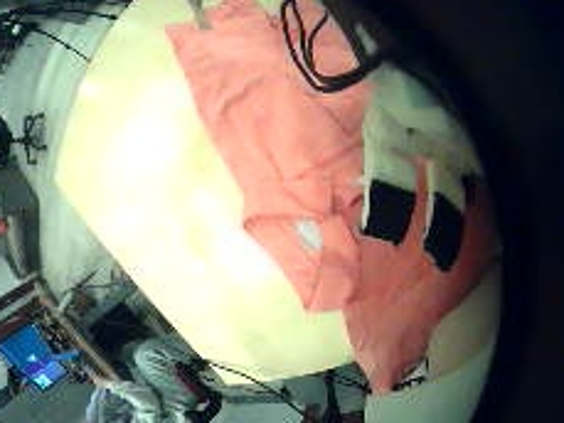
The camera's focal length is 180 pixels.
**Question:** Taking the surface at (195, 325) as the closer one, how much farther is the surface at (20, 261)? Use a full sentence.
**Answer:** Relative to the surface at (195, 325), the surface at (20, 261) is further back by 0.47 m.

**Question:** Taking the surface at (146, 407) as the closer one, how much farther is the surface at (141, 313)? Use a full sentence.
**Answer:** Relative to the surface at (146, 407), the surface at (141, 313) is further back by 0.81 m.

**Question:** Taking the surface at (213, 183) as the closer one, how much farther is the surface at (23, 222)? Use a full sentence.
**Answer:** Relative to the surface at (213, 183), the surface at (23, 222) is further back by 0.57 m.

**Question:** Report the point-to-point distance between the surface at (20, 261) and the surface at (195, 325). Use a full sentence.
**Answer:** The real-world distance between the surface at (20, 261) and the surface at (195, 325) is approximately 3.64 m.

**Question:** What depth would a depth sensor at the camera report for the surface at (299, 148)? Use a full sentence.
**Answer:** In camera coordinates, the surface at (299, 148) has a depth of 0.20 m.

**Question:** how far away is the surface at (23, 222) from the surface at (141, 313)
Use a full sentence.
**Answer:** The segment joining the surface at (141, 313) and the surface at (23, 222) has a length of 2.31 m.

